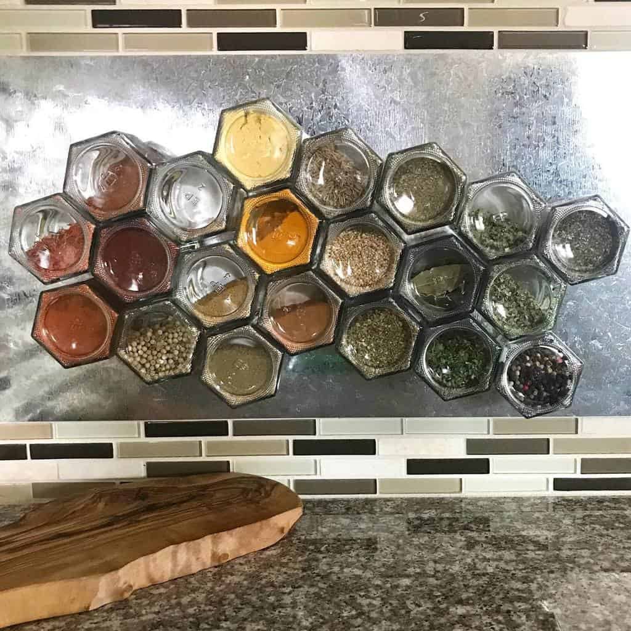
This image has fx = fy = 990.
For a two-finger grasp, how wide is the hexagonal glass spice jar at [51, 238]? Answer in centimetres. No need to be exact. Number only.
6
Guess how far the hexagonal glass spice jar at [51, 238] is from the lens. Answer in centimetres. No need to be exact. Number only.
79
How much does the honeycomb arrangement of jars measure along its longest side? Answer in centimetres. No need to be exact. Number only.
48
